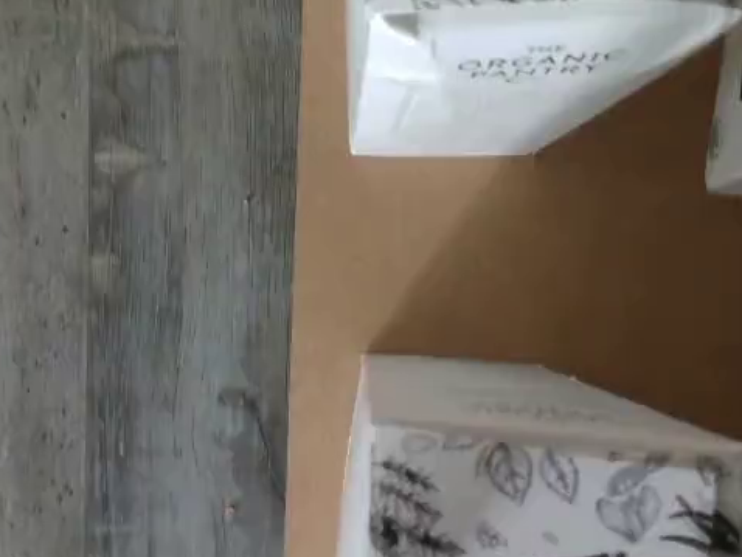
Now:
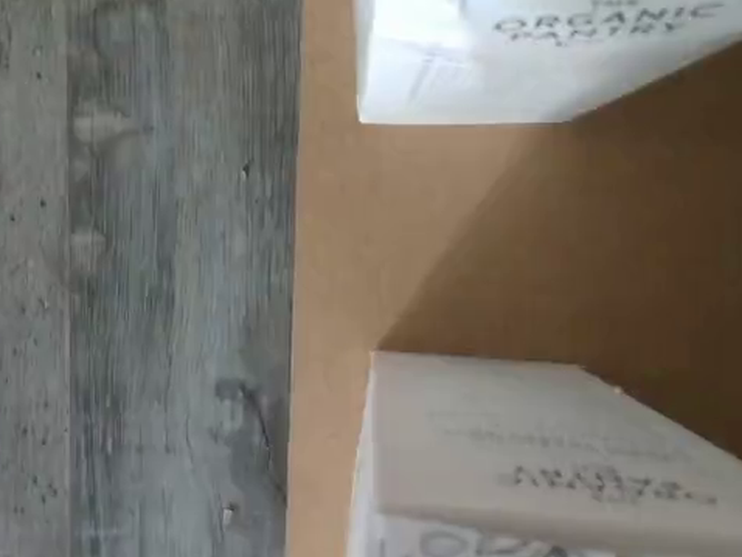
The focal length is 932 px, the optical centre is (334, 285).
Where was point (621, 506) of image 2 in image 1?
[552, 421]
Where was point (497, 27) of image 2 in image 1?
[460, 67]
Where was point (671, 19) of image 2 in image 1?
[590, 61]
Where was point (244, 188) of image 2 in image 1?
[246, 216]
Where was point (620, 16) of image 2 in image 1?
[551, 59]
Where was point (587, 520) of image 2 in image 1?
[526, 429]
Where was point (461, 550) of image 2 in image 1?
[432, 446]
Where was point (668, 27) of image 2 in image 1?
[588, 67]
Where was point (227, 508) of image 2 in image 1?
[229, 506]
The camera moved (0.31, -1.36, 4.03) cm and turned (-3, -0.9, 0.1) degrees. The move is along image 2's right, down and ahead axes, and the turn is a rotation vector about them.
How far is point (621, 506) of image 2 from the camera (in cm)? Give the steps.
Match in image 1: (552, 421)
Lens distortion: small
Without the rotation = (552, 421) rotated by (3, 0.9, -0.1) degrees = (566, 372)
Shift in y = 372 - 506 = -134 px
Pixels from centre = 372 - 285 = 87 px
Depth = (focal length * move down - pixels from centre * move ahead) / shift = (932 * (-1.36) - 87 * 4.03) / (-134) = (-1267.52 - 350.61) / (-134) = -1618.13 / (-134) = 12.1 cm
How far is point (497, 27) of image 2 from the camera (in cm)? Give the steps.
Match in image 1: (460, 67)
Lens distortion: small
Without the rotation = (460, 67) rotated by (3, 0.9, -0.1) degrees = (476, 14)
Shift in x = 476 - 497 = -21 px
Pixels from centre = 476 - 334 = 142 px
Depth = (focal length * move right - pixels from centre * move ahead) / shift = (932 * 0.31 - 142 * 4.03) / (-21) = (288.92 - 572.26) / (-21) = -283.34 / (-21) = 13.5 cm
